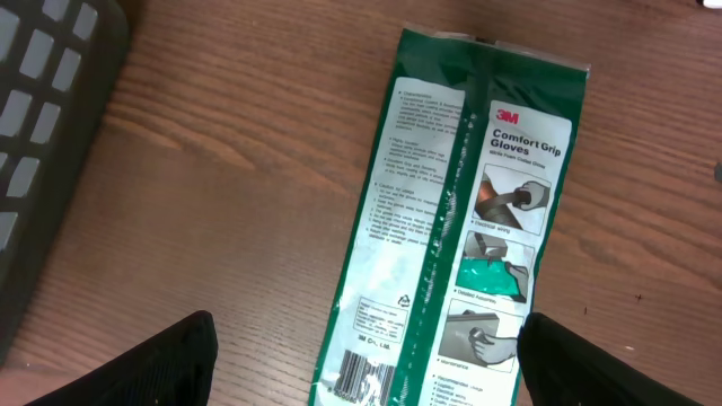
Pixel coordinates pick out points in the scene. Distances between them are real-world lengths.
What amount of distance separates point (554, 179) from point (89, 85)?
329 mm

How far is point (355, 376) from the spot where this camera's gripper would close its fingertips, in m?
0.173

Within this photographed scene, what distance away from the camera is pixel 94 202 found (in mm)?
278

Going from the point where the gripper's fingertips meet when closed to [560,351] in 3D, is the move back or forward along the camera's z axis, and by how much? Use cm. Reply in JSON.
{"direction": "back", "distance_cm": 1.9}

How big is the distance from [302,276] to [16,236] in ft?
0.611

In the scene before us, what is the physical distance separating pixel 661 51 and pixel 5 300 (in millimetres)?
494

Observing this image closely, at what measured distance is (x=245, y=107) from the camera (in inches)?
10.92

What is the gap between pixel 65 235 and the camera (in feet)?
0.909

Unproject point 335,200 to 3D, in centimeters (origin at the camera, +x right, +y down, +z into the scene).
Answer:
(-2.1, -0.3, 26.9)

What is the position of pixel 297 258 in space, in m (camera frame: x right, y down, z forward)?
(-0.049, 0.040, 0.268)

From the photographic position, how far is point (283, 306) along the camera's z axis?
266mm

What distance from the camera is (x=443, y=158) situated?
0.828 feet

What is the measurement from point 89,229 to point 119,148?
0.216 ft

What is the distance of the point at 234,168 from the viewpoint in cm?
27.4

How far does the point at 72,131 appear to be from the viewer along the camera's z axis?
251mm

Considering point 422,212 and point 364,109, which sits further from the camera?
point 364,109

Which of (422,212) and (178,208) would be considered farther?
(178,208)

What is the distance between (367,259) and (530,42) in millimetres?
202

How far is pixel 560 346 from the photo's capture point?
0.077 meters

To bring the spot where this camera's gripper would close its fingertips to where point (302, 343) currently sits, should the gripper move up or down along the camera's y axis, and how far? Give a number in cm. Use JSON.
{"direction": "down", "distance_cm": 6.7}

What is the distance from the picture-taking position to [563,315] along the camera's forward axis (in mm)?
256

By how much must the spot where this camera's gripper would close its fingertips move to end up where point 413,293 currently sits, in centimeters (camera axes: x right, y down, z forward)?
(3.4, 2.7, 15.2)

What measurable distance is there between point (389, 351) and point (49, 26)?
0.931 feet

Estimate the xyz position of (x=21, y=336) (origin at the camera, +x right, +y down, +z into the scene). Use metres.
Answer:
(-0.257, 0.100, 0.273)
